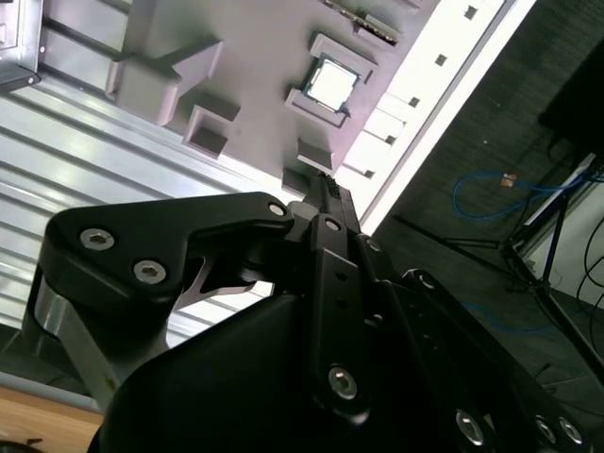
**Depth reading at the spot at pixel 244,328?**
3.0 inches

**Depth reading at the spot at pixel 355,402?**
2.5 inches

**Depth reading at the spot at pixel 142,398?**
2.2 inches

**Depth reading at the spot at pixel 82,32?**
12.4 inches

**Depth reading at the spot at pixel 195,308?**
19.0 inches

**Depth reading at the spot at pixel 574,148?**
48.2 inches

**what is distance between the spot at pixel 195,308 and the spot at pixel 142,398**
17.7 inches

